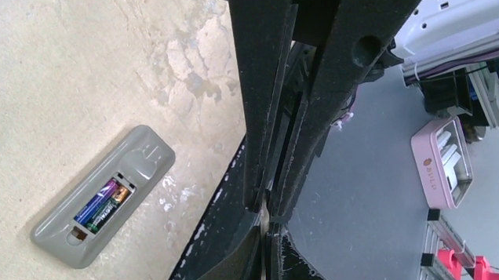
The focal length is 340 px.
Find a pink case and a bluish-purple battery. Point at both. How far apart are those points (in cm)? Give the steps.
Pink case: at (443, 199), depth ≈ 77.6 cm
Bluish-purple battery: at (108, 189), depth ≈ 28.1 cm
Gap across the image ≈ 51.2 cm
Depth gap = 77.6 - 28.1 = 49.5 cm
Total distance = √(gap across the image² + depth gap²) = √(51.2² + 49.5²) = 71.2 cm
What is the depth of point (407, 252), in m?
0.699
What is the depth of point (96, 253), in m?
0.270
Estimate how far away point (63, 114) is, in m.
0.280
